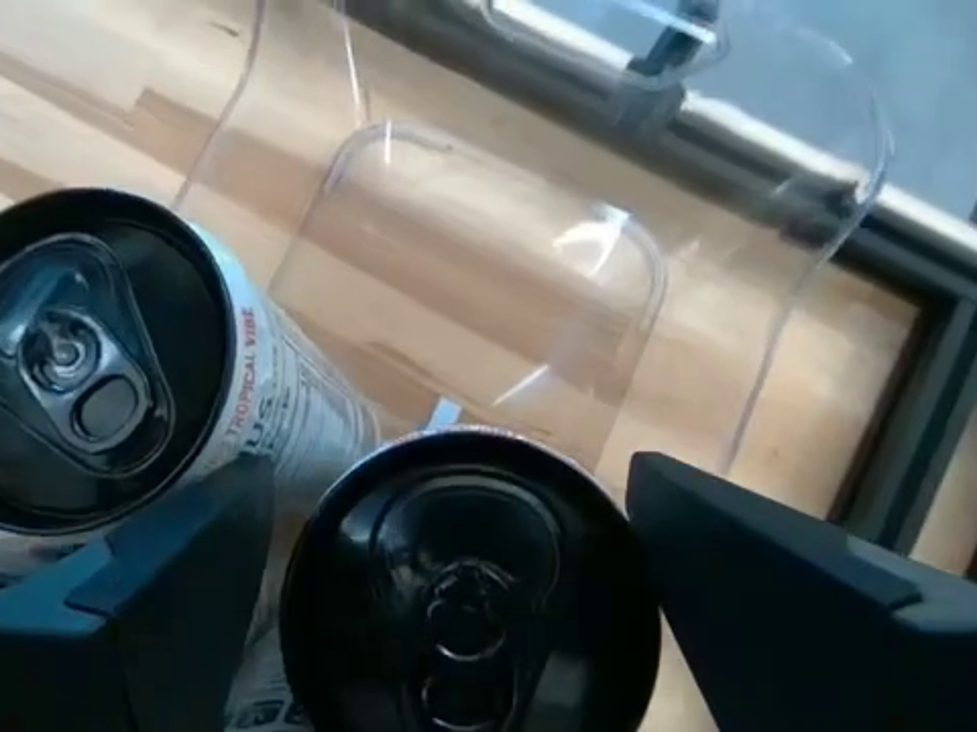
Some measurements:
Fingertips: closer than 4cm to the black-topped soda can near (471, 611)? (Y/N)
Y.
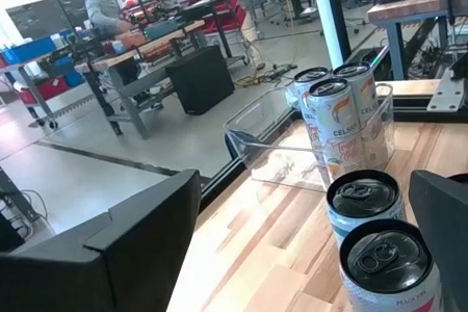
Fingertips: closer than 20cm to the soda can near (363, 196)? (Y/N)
Y.
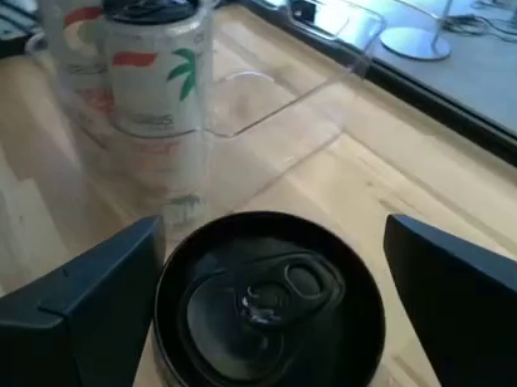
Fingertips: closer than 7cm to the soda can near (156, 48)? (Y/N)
N.
